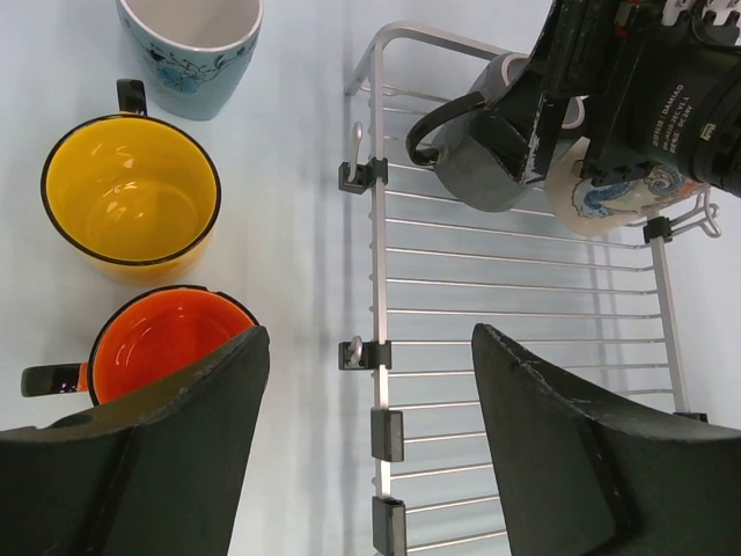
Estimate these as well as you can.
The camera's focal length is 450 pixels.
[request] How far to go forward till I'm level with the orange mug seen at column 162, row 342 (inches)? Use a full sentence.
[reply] The forward offset of the orange mug seen at column 162, row 342 from the gripper's fingertips along the gripper's pointing direction is 3.2 in.
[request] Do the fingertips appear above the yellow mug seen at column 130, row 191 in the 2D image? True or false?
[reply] False.
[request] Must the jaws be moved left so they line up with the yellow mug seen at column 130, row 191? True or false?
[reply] true
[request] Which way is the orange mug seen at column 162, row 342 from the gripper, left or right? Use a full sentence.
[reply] In the photo, the orange mug seen at column 162, row 342 is found to the left of the gripper.
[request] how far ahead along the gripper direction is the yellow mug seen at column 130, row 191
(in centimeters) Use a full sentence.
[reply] Counting only the direction the gripper points, the yellow mug seen at column 130, row 191 is ahead of the jaw tips by 16.6 cm.
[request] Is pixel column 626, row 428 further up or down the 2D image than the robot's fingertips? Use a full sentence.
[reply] Pixel column 626, row 428 is further down in the 2D image.
